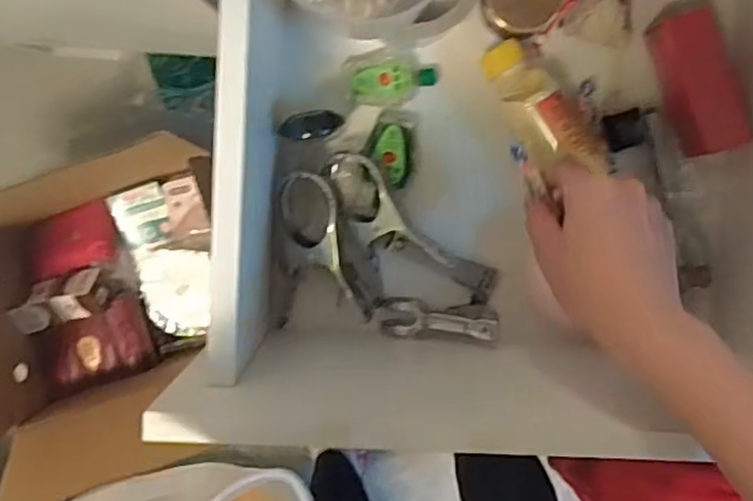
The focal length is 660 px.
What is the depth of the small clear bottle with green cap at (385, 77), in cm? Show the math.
Endpoints: (348, 91), (437, 66)
True size ≈ 6.4 cm
Size in the image = √((437 - 348)² + (91 - 66)²) = 92 px
Distance from the camera = focal length · true size / size in the image = 660 · 6.4 / 92 = 45.9 cm
